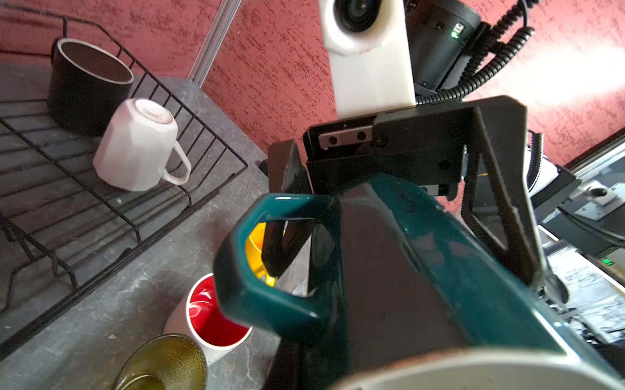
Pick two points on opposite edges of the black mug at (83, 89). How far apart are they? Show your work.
Actual span: about 12.3 cm
Edges: (69, 130), (98, 47)
Span in pixels = sqrt((98 - 69)^2 + (130 - 47)^2) = 88 px
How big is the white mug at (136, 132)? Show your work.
Actual span: about 12.5 cm
Edges: (131, 99), (146, 190)
Span in pixels = sqrt((146 - 131)^2 + (190 - 99)^2) = 92 px
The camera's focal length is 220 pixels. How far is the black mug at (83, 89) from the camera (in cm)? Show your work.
Depth = focal length * actual span / span in pixels = 220 * 12.3 / 88 = 30.8 cm
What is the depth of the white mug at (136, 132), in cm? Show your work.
Depth = focal length * actual span / span in pixels = 220 * 12.5 / 92 = 29.9 cm
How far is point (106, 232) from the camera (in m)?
0.300
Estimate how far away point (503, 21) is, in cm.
16.7
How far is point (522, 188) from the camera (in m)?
0.085
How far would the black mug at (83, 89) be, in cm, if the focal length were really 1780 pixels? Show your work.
Depth = focal length * actual span / span in pixels = 1780 * 12.3 / 88 = 248.8 cm
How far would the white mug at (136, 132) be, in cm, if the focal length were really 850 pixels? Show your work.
Depth = focal length * actual span / span in pixels = 850 * 12.5 / 92 = 115.5 cm
